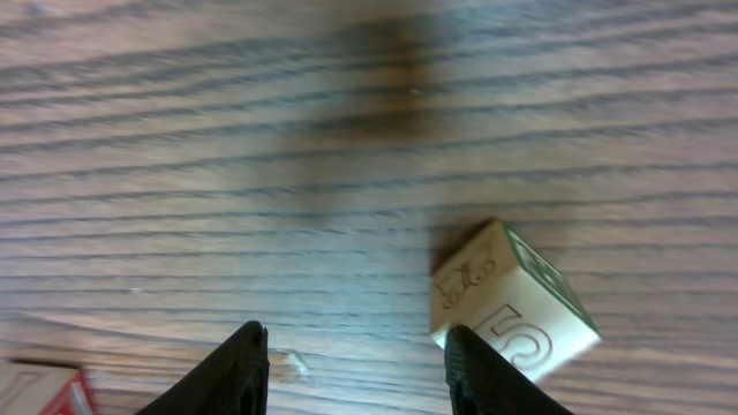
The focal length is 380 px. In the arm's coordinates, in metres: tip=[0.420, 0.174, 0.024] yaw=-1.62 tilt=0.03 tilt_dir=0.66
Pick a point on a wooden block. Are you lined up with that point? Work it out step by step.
Wooden block: pixel (501, 293)
Going straight down, the gripper lands at: (367, 272)
Error right in the image ≈ 0.034 m
Error up in the image ≈ 0.012 m, after correcting for the viewing angle (in raw pixels, the point is below the landing spot)
Image right, in the arm's axes = (cos(yaw), sin(yaw)) = (cos(-1.62), sin(-1.62)) = (-0.049, -0.999)
Image up, in the arm's axes = (-sin(yaw), cos(yaw)) = (0.999, -0.049)
Move = error right × image right + error up × image up = 0.034 × (-0.049, -0.999) + 0.012 × (0.999, -0.049) = (0.010, -0.035) m
Goal = tip + move = (0.420, 0.174) + (0.010, -0.035) = (0.430, 0.139) m
Distance to move = √(0.010² + (-0.035)²) = 0.036 m
Lined up (within 0.02 m)? 0.036 ≥ 0.02, so no
